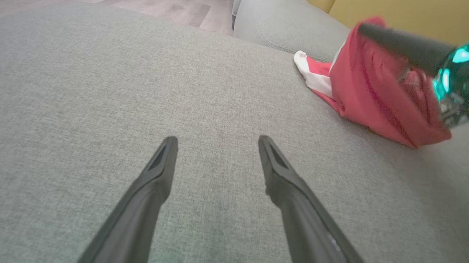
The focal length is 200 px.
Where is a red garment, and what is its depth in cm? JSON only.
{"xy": [385, 102], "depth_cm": 20.6}
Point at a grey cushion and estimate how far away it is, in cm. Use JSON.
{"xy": [76, 88], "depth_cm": 17.5}
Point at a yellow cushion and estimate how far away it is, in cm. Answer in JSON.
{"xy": [429, 4], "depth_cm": 69.2}
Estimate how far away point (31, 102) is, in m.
0.155
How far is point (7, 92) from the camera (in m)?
0.157
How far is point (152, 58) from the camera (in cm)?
23.5
